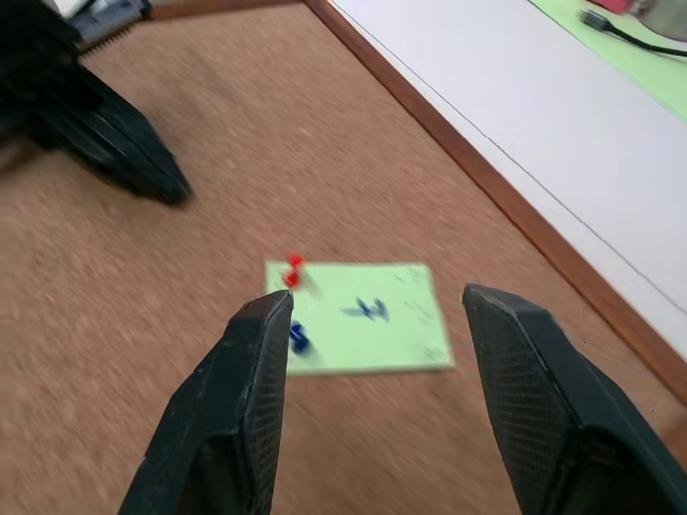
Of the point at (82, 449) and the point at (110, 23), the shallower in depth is the point at (82, 449).
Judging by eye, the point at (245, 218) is 20.3 centimetres from the camera.
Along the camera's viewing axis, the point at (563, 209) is 23.0 centimetres out.
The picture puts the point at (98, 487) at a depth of 13.3 centimetres.
